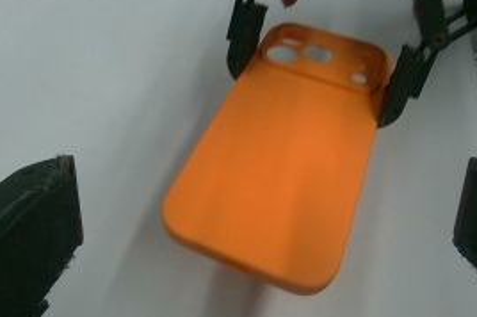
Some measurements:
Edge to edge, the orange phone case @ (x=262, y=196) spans 2.9 inches.
